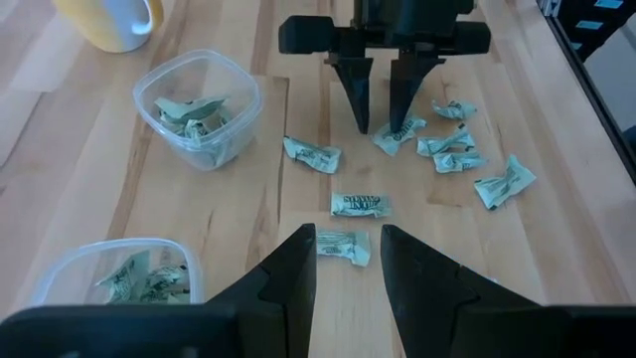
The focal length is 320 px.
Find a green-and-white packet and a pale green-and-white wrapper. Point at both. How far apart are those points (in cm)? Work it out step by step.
Green-and-white packet: at (498, 188), depth ~ 29.8 cm
Pale green-and-white wrapper: at (321, 157), depth ~ 29.1 cm
Difference across the image ~ 16.7 cm
Depth difference = 29.8 - 29.1 = 0.7 cm
Total distance = sqrt(difference across the image**2 + depth difference**2) = sqrt(16.7**2 + 0.7**2) = 16.7 cm
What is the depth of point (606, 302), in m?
0.264
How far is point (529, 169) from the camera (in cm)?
32.3
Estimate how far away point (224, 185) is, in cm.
27.6
